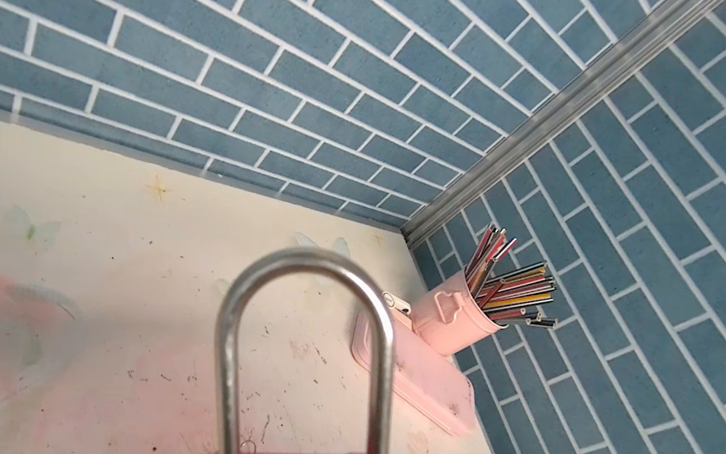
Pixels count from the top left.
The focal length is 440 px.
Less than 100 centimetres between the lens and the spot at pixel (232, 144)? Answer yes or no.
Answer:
Yes
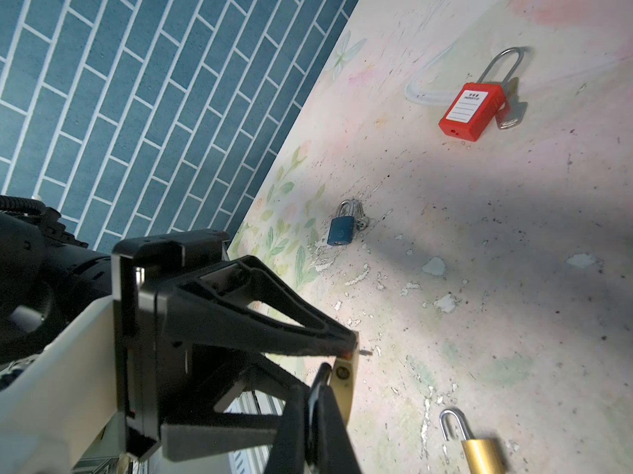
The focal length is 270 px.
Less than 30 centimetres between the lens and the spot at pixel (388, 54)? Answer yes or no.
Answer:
No
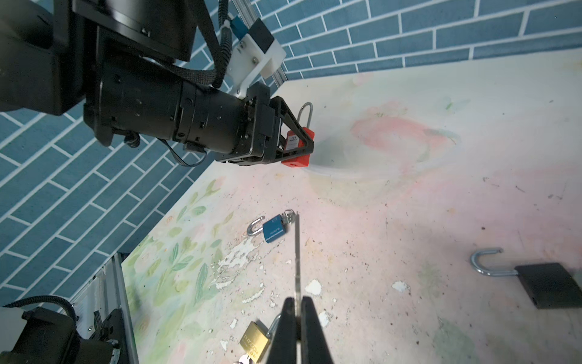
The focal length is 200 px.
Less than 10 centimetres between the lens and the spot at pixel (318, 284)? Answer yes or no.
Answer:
No
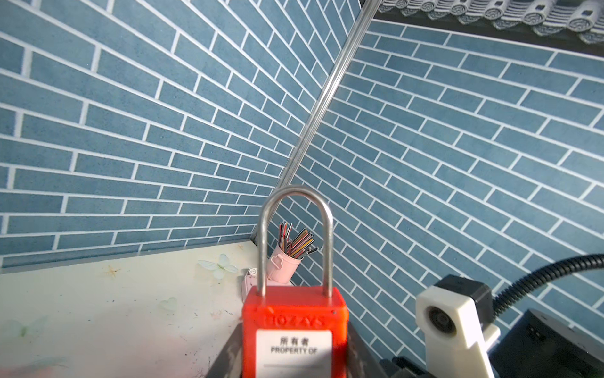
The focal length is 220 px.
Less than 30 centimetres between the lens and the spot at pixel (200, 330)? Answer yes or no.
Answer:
No
